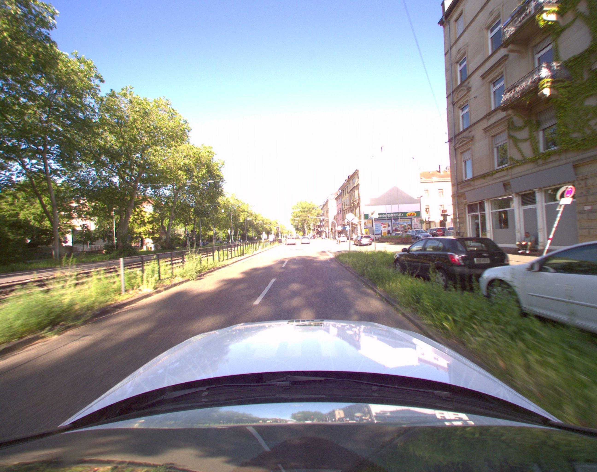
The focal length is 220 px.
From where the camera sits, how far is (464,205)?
16.3 metres

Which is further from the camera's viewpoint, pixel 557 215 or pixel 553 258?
pixel 557 215

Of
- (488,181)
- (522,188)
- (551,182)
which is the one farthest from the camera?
(488,181)

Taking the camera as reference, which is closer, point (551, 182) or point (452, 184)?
point (551, 182)

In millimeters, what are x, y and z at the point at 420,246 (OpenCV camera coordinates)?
(3896, 394, 7397)

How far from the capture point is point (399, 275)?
251 inches

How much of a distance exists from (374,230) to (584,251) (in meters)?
41.5

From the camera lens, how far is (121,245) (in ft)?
86.0

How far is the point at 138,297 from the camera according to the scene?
17.8 feet

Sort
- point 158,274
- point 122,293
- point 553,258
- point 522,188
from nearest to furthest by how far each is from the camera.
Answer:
point 553,258, point 122,293, point 158,274, point 522,188

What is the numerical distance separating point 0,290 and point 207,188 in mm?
32927

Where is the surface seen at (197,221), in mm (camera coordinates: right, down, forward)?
(-26495, -3372, 56456)

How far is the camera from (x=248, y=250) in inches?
711

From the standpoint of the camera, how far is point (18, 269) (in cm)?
1563

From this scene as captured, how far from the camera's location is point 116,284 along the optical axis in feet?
18.7

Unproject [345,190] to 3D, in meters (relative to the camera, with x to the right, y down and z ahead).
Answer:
(11.19, -11.30, 58.09)

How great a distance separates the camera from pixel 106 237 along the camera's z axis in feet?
191

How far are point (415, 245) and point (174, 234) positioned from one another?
3351 inches

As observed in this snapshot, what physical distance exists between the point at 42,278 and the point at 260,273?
401 inches

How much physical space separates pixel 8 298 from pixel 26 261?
77.3ft

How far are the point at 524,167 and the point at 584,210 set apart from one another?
349 cm

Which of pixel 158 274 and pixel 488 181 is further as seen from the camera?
pixel 488 181

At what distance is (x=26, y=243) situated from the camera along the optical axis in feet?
58.0
